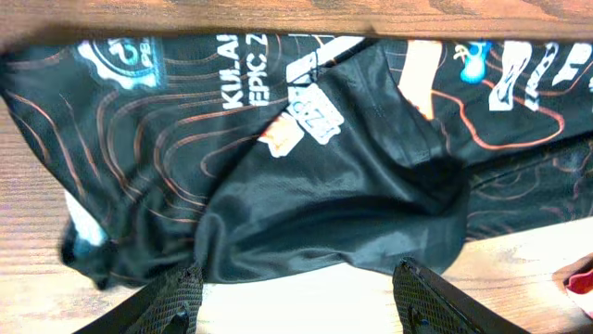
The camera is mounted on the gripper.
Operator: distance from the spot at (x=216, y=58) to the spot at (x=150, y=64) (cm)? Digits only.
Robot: 3.8
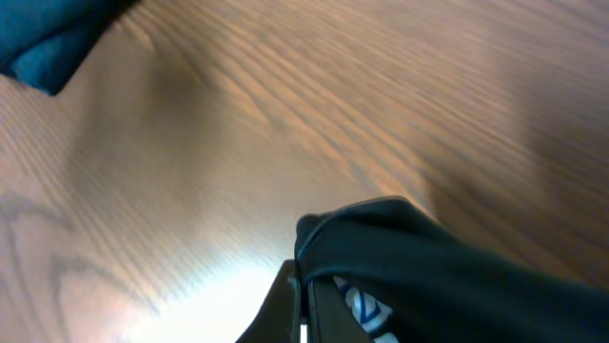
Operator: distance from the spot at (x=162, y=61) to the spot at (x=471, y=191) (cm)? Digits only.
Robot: 30.7
